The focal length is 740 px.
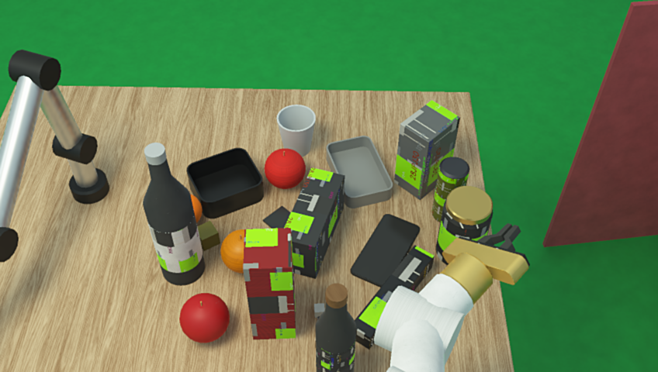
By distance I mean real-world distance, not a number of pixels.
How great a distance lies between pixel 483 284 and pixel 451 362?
0.945 ft

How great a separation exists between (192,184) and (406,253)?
0.420m

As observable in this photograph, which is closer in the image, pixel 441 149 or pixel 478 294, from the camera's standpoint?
pixel 478 294

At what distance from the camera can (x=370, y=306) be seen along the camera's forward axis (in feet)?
4.000

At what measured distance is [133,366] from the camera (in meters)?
1.186

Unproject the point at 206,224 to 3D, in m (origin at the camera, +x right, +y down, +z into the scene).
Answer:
(-0.221, 0.069, 1.338)

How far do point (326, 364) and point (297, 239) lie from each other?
226mm

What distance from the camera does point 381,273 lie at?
1.298 m

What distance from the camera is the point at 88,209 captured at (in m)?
1.402

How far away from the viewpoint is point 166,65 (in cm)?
280.4

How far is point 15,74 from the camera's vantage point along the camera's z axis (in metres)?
1.158

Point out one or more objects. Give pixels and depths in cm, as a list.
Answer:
- tray [225, 182]: 144.5 cm
- block [208, 235]: 132.0 cm
- box [424, 148]: 131.9 cm

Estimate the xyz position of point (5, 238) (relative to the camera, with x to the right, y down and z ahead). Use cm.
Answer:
(-49.1, 8.0, 112.4)

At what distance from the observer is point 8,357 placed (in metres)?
1.196

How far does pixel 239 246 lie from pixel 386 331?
1.366 feet

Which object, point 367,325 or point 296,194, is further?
point 296,194

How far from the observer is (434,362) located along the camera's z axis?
835mm

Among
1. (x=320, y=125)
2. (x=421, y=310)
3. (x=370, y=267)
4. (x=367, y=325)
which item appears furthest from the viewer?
(x=320, y=125)
